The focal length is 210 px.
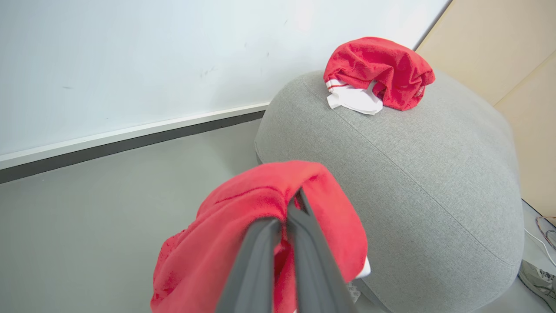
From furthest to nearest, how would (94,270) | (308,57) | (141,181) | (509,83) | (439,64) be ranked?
(439,64)
(509,83)
(308,57)
(141,181)
(94,270)

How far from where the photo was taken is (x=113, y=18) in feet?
1.130

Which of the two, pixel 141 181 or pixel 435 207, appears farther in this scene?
pixel 141 181

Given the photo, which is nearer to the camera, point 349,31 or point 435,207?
point 435,207

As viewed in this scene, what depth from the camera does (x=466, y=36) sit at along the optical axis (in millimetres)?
1142

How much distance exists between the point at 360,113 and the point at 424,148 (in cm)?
12.7

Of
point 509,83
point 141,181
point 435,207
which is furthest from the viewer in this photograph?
point 509,83

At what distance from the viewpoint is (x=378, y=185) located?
14.17 inches

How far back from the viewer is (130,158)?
0.539m

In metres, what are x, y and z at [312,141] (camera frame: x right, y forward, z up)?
(0.069, 0.415, 0.048)

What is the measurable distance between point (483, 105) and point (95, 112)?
106.1 centimetres

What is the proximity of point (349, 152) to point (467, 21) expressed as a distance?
1439mm

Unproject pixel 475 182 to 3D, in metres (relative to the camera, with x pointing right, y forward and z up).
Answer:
(0.340, 0.350, -0.027)

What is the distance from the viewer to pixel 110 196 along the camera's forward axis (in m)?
0.463

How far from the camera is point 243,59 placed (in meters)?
0.589

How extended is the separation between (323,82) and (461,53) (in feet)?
4.375

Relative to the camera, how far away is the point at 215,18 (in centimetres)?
45.8

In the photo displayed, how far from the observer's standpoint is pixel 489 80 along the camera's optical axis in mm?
1120

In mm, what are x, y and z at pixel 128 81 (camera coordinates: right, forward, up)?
(-319, 437, 180)

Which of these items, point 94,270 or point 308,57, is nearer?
point 94,270

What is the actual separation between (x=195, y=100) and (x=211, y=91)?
51 mm

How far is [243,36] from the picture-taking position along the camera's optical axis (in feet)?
1.762
